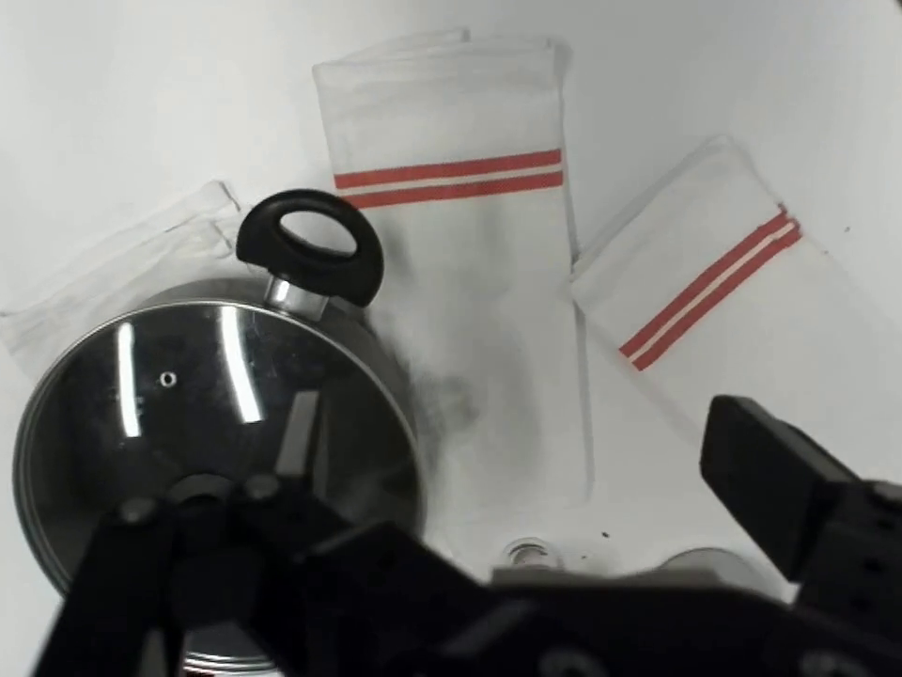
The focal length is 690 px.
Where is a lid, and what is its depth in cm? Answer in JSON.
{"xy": [209, 379], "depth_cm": 38.2}
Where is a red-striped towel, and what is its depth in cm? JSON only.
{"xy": [443, 100], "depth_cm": 44.5}
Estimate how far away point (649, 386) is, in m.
0.502
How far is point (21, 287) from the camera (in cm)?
48.8
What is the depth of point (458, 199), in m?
0.465
